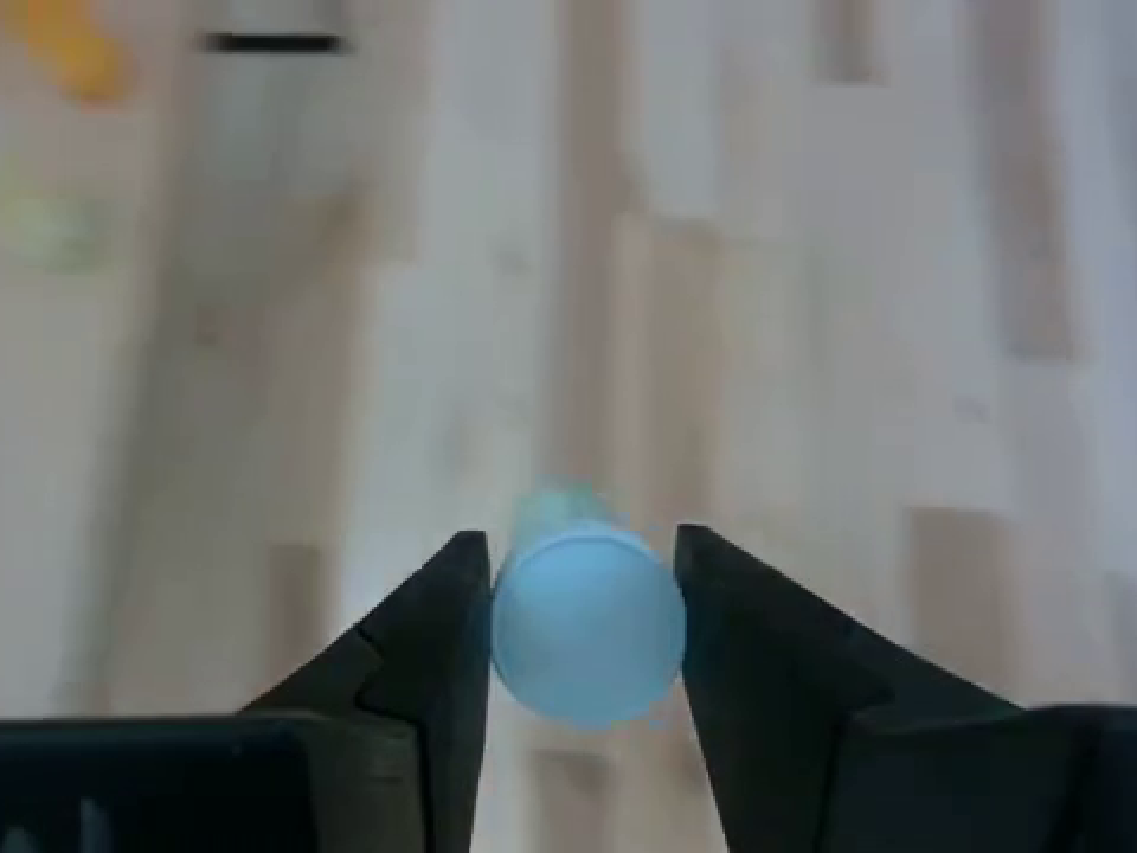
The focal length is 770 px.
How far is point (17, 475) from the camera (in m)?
0.224
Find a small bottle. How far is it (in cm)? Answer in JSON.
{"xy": [583, 621], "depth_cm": 9.3}
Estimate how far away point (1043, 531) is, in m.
0.345
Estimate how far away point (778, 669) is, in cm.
7.1
